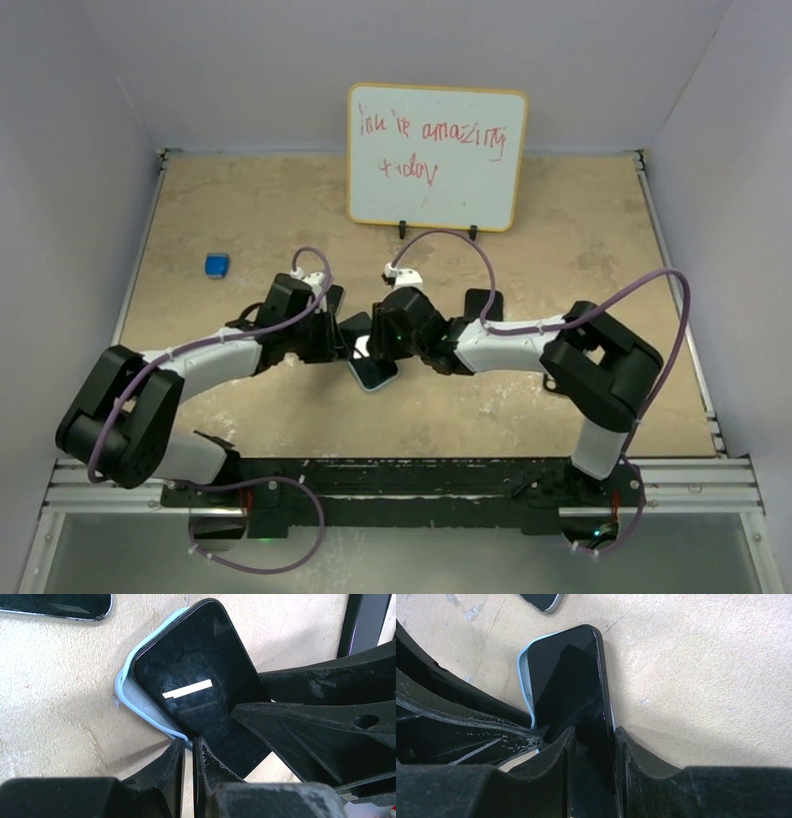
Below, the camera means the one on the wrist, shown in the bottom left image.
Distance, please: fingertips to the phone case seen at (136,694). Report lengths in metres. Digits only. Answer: 0.052
